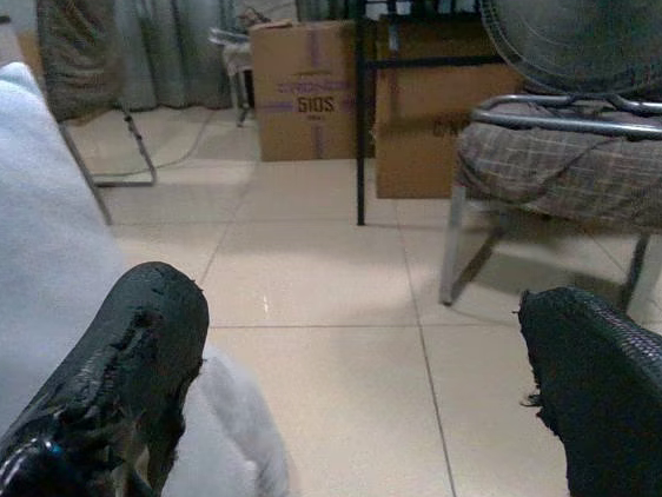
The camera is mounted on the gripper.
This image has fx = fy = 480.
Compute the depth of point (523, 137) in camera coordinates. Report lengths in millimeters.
About 834 mm.

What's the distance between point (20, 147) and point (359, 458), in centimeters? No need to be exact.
About 66 cm.

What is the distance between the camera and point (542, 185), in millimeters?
About 814 mm.

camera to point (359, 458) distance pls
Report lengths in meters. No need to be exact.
About 0.76 m.

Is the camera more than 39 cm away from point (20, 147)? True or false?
False.

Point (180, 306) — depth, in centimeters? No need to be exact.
About 8 cm.

